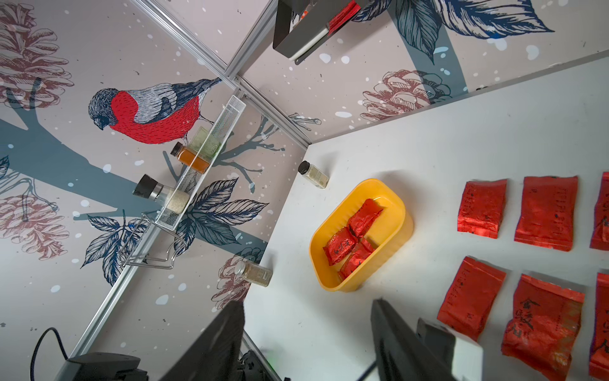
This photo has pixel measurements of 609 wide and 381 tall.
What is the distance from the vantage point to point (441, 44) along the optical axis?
0.482 metres

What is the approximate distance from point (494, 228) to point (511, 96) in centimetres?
27.1

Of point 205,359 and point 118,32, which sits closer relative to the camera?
point 205,359

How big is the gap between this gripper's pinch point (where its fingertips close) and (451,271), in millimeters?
377

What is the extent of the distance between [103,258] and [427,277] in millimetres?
846

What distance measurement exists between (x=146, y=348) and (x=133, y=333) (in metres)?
0.065

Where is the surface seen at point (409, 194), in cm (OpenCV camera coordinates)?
(24.1, 1.2, 49.3)

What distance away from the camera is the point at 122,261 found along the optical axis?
64.8 centimetres

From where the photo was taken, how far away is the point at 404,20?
474mm

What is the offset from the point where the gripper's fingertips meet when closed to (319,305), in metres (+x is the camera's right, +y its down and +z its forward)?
(0.036, 0.219, 0.432)

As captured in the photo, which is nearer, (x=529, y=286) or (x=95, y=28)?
(x=529, y=286)

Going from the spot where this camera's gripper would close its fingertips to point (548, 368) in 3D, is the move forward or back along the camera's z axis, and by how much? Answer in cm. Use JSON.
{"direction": "forward", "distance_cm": 14.5}

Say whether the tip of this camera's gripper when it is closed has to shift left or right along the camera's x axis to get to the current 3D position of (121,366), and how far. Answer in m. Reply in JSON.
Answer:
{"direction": "left", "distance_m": 0.231}

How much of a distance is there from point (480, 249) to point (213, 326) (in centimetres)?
42.5

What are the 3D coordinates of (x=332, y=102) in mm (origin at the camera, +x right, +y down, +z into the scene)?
(96, -286, 760)

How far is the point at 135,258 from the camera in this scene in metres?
0.626

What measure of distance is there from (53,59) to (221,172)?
1.652 feet

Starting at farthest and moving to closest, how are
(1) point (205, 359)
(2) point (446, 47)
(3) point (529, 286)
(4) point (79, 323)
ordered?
1. (4) point (79, 323)
2. (2) point (446, 47)
3. (3) point (529, 286)
4. (1) point (205, 359)

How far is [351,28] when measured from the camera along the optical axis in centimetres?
53.2

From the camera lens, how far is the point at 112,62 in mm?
633

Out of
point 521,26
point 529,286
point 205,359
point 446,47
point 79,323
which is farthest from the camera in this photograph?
point 79,323

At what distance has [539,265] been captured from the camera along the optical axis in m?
0.296

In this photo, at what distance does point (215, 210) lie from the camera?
2.606ft

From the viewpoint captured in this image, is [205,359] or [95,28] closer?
[205,359]

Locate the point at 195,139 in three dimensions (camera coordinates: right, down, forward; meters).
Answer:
(-0.354, -0.147, 0.689)

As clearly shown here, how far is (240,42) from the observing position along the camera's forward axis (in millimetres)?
677

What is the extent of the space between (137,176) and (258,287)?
516 mm
